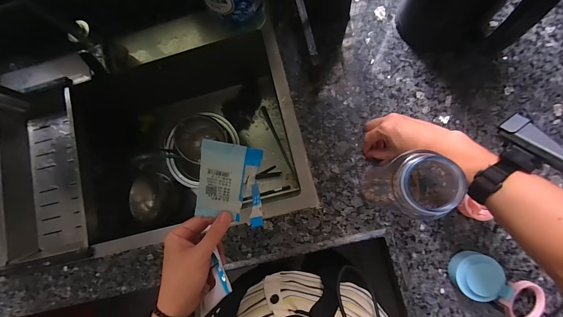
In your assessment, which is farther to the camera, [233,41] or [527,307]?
[233,41]

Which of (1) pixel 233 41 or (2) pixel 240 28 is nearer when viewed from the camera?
(2) pixel 240 28

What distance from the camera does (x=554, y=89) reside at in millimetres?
456

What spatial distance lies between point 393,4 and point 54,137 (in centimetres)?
79.5

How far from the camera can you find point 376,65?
1.632ft

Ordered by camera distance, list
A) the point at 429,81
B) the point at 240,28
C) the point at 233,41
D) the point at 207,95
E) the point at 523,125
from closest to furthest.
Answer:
1. the point at 523,125
2. the point at 429,81
3. the point at 240,28
4. the point at 233,41
5. the point at 207,95

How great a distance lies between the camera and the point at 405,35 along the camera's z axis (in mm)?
488

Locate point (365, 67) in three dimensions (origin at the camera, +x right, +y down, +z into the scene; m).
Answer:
(0.160, -0.174, 0.500)

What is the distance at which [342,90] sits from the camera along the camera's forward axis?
50.2 centimetres

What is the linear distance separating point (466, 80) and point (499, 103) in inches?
2.63

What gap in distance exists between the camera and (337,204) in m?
0.482

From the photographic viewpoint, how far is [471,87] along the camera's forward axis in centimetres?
47.5

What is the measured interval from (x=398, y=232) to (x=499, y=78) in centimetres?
32.7

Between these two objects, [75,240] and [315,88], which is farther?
[75,240]

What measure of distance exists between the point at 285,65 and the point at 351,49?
131mm

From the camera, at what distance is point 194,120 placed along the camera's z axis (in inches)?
25.68

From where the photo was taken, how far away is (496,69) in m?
0.469

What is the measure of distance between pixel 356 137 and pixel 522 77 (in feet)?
0.996

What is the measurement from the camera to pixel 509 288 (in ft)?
1.325

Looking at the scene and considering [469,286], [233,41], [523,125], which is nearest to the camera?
[523,125]

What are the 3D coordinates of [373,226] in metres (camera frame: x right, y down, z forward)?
(0.165, 0.122, 0.469)

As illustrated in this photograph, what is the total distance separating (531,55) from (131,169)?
3.050 feet

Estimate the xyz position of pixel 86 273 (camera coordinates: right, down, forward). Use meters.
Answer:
(-0.384, 0.228, 0.520)
